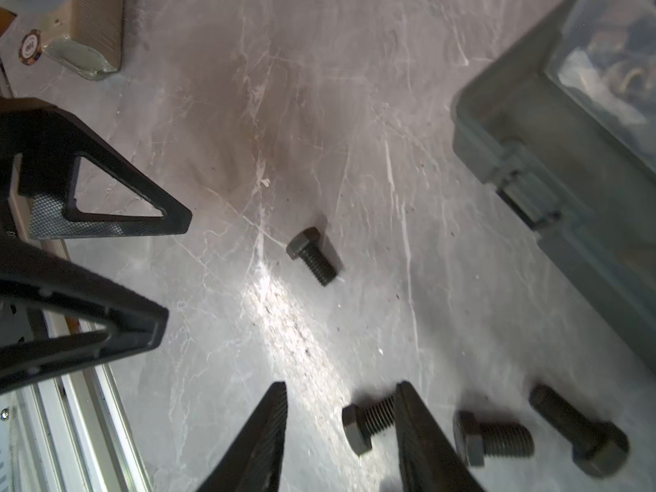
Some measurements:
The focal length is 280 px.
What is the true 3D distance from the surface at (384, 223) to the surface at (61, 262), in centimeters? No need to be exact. About 15cm.
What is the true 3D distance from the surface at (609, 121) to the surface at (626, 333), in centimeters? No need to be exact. About 10cm.
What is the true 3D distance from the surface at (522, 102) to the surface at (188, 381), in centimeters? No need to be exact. About 28cm.
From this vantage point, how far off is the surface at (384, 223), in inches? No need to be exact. About 7in.
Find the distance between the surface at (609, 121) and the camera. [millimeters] About 132mm.
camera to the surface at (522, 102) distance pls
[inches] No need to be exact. About 6in.
